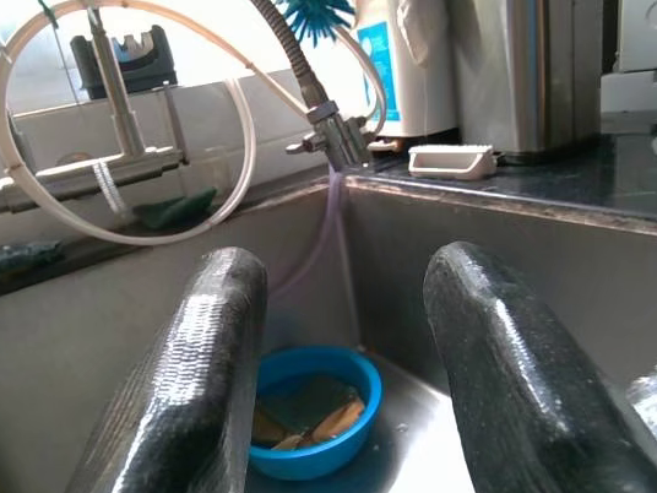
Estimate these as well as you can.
Query: At what distance from the camera does point [390, 332] appear?
Result: approx. 54.8 cm
Query: Along the viewing direction, how far away is point [140, 31]?
Result: approx. 47.5 cm
Query: Determine the distance from point [140, 31] to point [123, 72].
Result: approx. 4.6 cm
Query: Depth to point [139, 386], please.
Result: approx. 5.8 cm
Query: Depth of point [375, 451] from the viewer?
Result: approx. 45.3 cm
